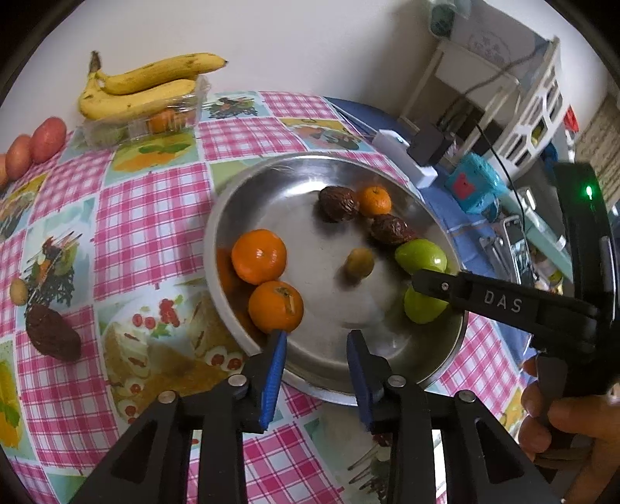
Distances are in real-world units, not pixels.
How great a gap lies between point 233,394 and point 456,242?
0.316 metres

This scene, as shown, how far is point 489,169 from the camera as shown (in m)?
0.290

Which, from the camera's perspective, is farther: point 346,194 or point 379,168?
point 379,168

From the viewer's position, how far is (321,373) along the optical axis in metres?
0.150

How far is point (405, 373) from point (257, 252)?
13.8 centimetres

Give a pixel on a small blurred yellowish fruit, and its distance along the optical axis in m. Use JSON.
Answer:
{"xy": [359, 264], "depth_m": 0.196}

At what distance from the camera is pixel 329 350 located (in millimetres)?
168

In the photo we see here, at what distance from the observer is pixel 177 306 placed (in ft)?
0.489

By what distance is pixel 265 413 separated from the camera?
62mm

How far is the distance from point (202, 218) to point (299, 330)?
0.126m

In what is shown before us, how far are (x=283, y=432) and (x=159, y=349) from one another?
0.100 meters

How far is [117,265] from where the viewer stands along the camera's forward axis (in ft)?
0.476

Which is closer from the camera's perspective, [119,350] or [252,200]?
[119,350]

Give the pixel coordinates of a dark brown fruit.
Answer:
(52, 335)

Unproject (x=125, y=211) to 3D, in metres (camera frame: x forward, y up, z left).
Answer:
(0.164, 0.056, 0.174)

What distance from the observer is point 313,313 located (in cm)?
17.9

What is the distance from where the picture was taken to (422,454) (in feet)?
0.136

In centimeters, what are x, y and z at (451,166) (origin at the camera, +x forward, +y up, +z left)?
(43.7, 24.2, -31.3)

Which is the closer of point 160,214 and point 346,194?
point 160,214
